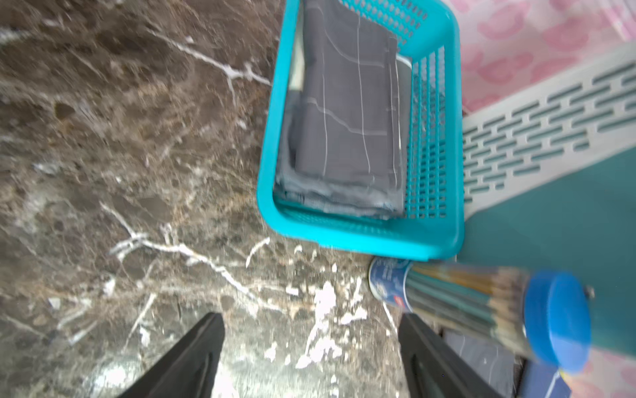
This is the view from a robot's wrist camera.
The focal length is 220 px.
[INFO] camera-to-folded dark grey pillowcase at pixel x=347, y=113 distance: 27.0cm.
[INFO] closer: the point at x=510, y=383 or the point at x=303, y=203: The point at x=303, y=203.
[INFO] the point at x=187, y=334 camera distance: 7.6cm.
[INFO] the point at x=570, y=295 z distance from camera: 17.0cm.
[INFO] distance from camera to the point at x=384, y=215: 32.8cm.
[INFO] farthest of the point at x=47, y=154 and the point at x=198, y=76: The point at x=198, y=76.
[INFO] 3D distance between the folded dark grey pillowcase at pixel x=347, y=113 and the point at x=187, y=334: 25.3cm.
